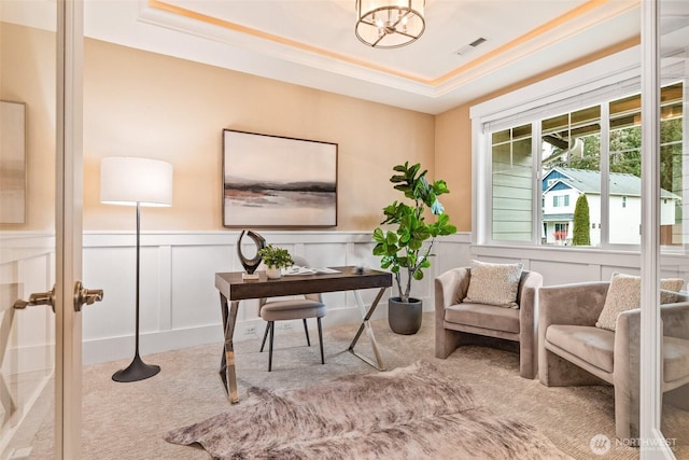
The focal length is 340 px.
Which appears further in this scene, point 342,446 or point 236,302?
point 236,302

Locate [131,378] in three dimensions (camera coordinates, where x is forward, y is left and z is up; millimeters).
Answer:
(2457, 1540, -1076)

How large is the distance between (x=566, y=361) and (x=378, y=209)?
2.47 meters

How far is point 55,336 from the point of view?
2.85 ft

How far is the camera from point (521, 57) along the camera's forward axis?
3098 mm

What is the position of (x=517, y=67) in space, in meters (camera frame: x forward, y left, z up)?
(3.25, -1.65, 1.56)

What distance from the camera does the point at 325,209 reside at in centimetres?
382

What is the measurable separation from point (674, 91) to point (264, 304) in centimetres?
263

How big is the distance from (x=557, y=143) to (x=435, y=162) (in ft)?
5.09

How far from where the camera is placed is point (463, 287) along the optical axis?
3.12 meters

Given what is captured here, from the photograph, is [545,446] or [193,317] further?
[193,317]

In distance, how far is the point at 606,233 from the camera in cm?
298

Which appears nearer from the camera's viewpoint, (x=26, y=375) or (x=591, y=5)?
(x=26, y=375)

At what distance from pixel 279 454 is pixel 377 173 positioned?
3.23 metres

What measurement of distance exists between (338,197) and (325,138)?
0.69 metres

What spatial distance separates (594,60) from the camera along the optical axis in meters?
2.98

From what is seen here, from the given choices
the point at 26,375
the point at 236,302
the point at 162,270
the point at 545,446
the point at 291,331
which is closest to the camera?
the point at 26,375

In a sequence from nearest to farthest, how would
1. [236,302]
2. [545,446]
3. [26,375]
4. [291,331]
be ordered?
[26,375] → [545,446] → [236,302] → [291,331]

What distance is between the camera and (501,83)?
3615 mm

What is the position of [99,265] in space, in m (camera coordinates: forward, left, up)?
(2.79, 2.02, -0.29)

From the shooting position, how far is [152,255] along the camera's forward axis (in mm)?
2992

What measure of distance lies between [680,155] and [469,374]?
6.41 ft

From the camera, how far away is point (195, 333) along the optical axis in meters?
3.16
